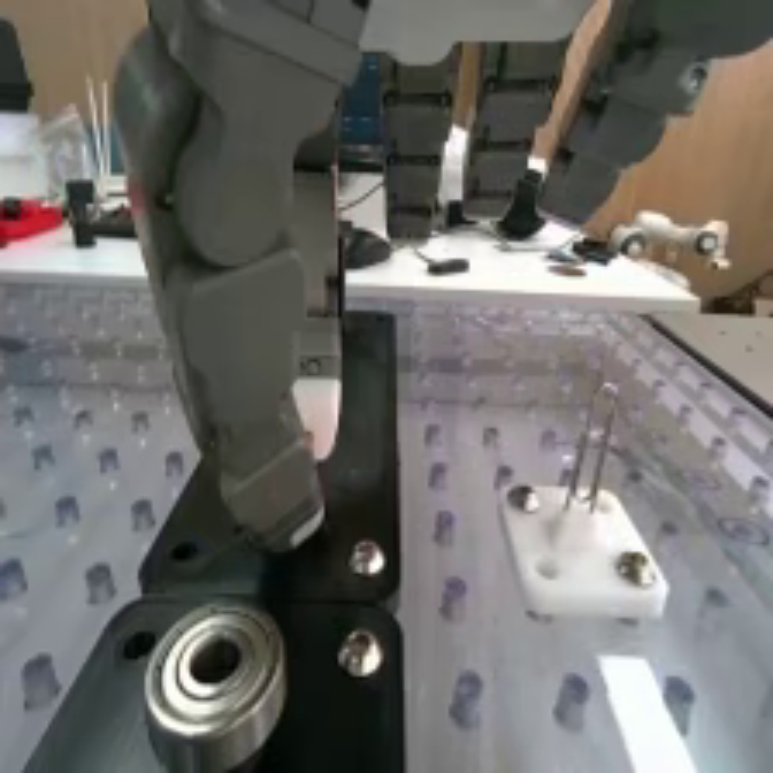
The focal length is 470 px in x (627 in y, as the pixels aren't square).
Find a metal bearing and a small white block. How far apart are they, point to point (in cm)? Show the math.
Metal bearing: at (215, 688), depth ~ 7.7 cm
Small white block: at (564, 560), depth ~ 13.0 cm
Difference across the image ~ 7.6 cm
Depth difference = 13.0 - 7.7 = 5.3 cm
Straight-line distance = sqrt(difference across the image**2 + depth difference**2) = sqrt(7.6**2 + 5.3**2) = 9.3 cm
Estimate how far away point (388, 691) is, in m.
0.096
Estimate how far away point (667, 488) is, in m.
0.173
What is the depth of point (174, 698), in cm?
7.6
